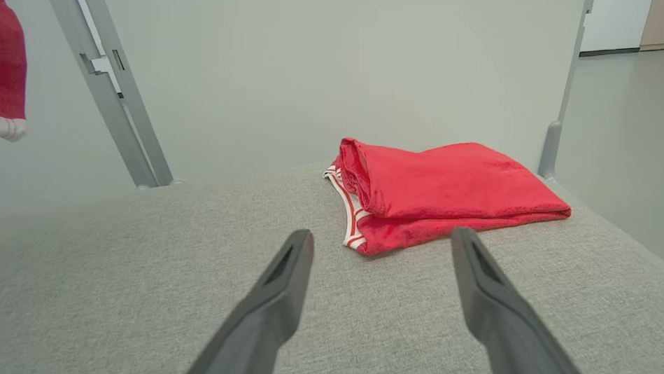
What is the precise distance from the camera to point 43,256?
0.331 meters

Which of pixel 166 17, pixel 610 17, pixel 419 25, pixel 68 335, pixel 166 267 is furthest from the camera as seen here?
pixel 610 17

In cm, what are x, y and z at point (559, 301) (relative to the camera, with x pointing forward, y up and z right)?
(22.4, -8.1, 16.2)

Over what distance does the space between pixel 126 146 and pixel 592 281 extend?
2.622 ft

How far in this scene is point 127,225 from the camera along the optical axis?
0.364 metres

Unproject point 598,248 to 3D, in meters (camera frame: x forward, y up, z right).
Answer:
(0.269, -0.052, 0.229)

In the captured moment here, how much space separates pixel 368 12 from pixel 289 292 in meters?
0.715

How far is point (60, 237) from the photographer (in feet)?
1.181

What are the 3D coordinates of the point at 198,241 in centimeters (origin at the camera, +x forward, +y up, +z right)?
(32.3, -5.0, -12.0)

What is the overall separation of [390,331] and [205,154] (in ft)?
2.127

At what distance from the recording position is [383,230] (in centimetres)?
28.9

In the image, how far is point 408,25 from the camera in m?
0.712

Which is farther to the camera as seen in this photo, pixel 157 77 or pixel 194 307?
pixel 157 77

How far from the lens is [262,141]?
77.2 cm

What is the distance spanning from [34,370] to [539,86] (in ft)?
3.243

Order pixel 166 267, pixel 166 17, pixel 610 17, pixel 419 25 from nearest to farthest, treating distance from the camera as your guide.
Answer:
pixel 166 267 → pixel 166 17 → pixel 419 25 → pixel 610 17

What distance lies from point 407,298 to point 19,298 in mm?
302

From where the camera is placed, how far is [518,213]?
12.12 inches

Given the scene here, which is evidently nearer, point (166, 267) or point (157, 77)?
point (166, 267)

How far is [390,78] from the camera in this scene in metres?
0.753

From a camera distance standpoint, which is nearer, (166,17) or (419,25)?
(166,17)

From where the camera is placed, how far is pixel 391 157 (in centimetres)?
36.9
